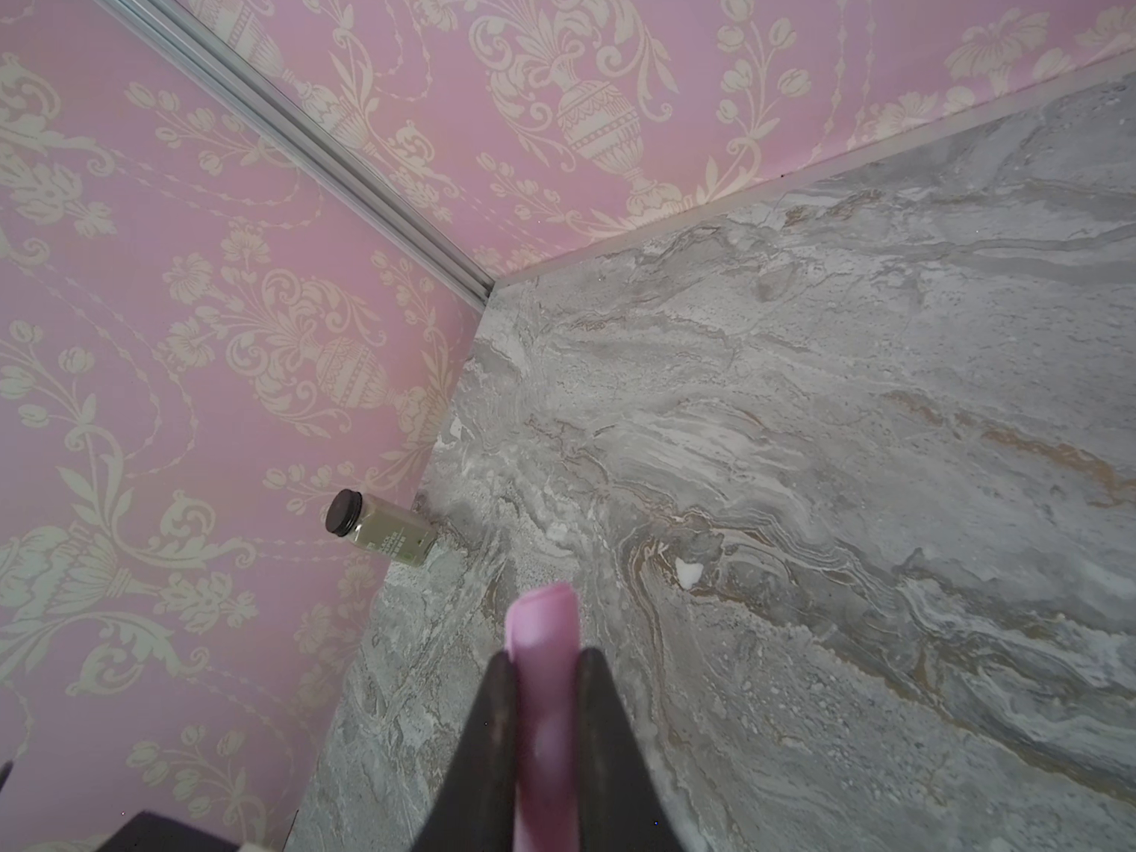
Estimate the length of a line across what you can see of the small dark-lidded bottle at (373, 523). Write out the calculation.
Physical size ≈ 11.2 cm
Edge pixels: (330, 505), (430, 548)
Apparent size = √((430 − 330)² + (548 − 505)²) = 109 px
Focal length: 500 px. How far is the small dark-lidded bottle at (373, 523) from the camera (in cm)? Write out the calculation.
Distance = focal length × physical size ÷ apparent size = 500 × 11.2 ÷ 109 = 51.4 cm
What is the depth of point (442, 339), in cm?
74.7
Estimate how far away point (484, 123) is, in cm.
52.8
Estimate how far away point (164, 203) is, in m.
0.516
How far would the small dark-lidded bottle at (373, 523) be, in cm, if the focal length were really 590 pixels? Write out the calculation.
Distance = focal length × physical size ÷ apparent size = 590 × 11.2 ÷ 109 = 60.6 cm
